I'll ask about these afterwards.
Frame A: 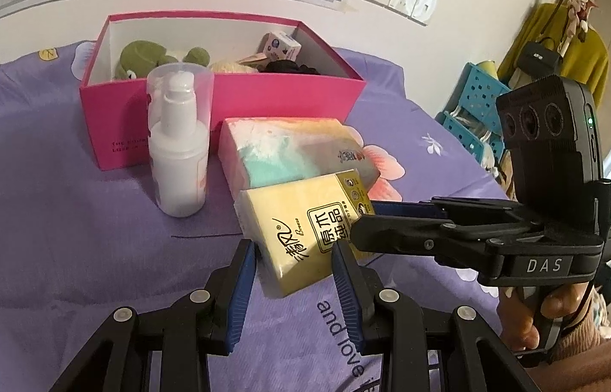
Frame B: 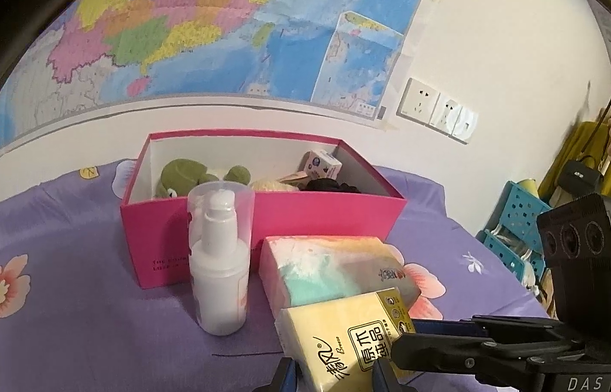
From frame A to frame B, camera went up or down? up
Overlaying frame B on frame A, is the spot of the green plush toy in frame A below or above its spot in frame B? above
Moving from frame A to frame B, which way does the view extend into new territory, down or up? up
